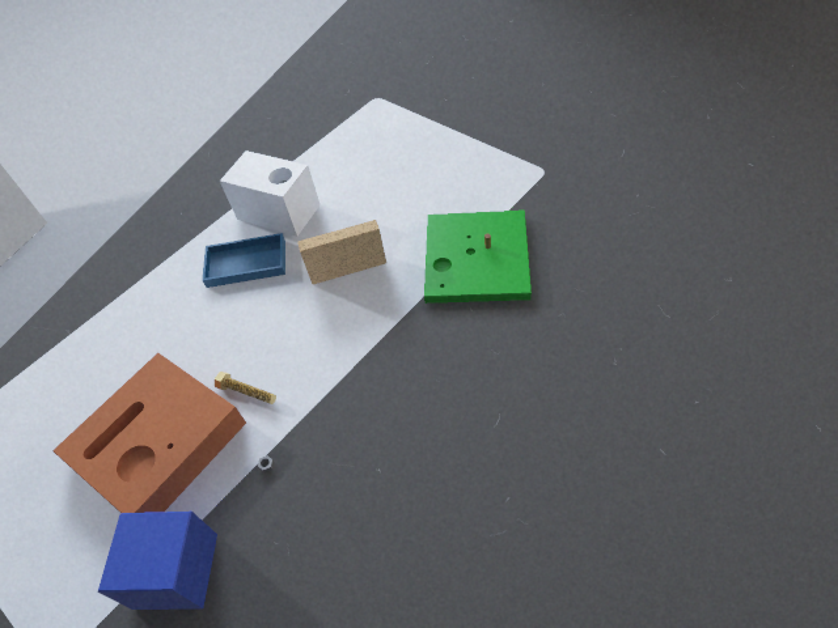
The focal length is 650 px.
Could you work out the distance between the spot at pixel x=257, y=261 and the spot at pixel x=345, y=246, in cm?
9 centimeters.
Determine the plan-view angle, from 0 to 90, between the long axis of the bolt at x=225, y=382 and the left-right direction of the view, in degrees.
24°.
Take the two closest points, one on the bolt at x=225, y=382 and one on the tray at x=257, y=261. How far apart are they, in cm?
10 centimeters.
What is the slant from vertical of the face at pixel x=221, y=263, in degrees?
90°.
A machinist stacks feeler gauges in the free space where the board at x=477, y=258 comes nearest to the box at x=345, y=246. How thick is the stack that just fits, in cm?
3 centimeters.
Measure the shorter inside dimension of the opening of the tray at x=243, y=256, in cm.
4 centimeters.
